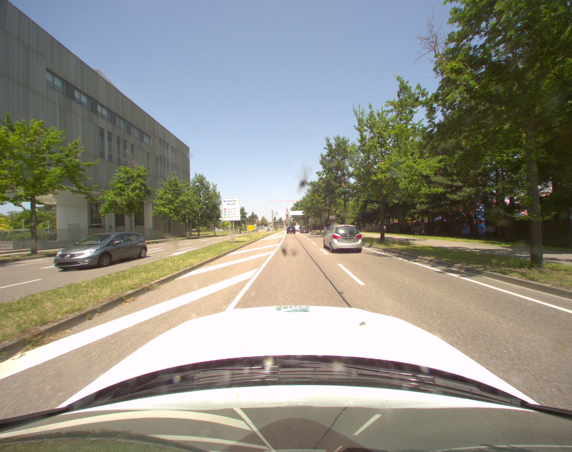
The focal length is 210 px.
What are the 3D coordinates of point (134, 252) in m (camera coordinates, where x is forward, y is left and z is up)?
(11.27, 8.17, -1.45)

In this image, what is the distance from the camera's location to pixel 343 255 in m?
10.8

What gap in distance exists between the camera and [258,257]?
10.3 metres

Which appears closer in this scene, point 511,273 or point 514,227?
point 511,273

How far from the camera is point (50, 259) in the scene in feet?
44.7

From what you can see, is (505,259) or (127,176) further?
(127,176)

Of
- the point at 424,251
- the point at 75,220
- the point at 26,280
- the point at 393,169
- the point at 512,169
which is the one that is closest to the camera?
the point at 26,280

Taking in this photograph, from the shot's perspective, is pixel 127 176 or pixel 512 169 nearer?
pixel 512 169

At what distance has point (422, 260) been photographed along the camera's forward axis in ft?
28.4

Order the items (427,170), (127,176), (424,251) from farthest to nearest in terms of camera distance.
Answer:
1. (127,176)
2. (427,170)
3. (424,251)

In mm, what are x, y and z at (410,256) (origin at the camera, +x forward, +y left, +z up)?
(9901, -5557, -1440)

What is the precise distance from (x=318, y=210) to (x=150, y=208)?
3283cm

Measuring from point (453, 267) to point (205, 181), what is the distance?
45.5 m

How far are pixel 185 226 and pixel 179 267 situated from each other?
145 feet

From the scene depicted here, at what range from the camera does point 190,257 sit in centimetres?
955

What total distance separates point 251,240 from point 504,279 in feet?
59.1

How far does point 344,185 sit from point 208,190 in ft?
106

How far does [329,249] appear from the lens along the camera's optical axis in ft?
43.4

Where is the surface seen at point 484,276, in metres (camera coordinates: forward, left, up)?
(5.92, -5.37, -1.41)

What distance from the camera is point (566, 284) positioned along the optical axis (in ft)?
14.7

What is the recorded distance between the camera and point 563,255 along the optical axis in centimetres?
799

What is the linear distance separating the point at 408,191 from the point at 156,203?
3563cm

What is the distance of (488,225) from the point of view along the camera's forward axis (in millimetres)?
22177
